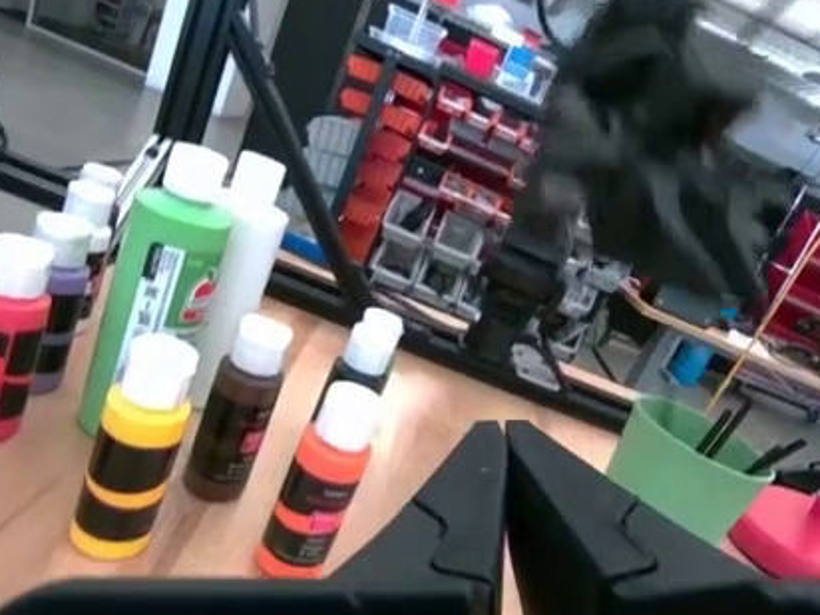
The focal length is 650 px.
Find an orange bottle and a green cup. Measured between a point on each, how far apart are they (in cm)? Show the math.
Orange bottle: pixel (335, 448), depth ≈ 28.9 cm
Green cup: pixel (697, 488), depth ≈ 34.1 cm
Difference in the image plane ≈ 18.6 cm
Depth difference = 34.1 − 28.9 = 5.2 cm
Total distance = √(difference in the image plane² + depth difference²) = √(18.6² + 5.2²) = 19.3 cm
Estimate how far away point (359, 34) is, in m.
2.51
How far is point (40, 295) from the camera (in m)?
0.30
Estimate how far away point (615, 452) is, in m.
0.40
